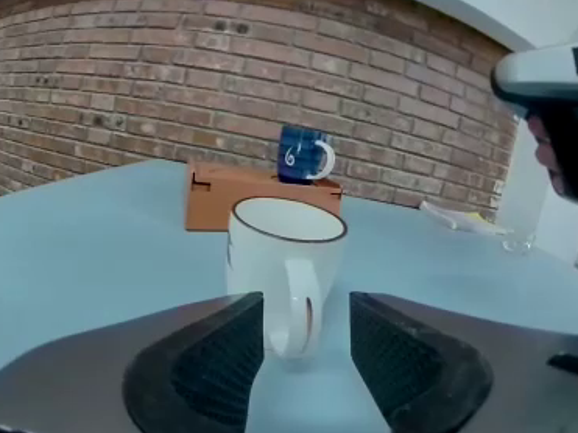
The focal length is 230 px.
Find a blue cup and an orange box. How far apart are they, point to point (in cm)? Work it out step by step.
Blue cup: at (304, 156), depth ≈ 35.4 cm
Orange box: at (256, 187), depth ≈ 31.5 cm
Offset in the image plane ≈ 8.1 cm
Depth offset = 35.4 − 31.5 = 3.9 cm
Straight-line distance = √(offset in the image plane² + depth offset²) = √(8.1² + 3.9²) = 9.0 cm
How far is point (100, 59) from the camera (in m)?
0.598
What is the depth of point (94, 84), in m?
0.613
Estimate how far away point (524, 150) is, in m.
0.688
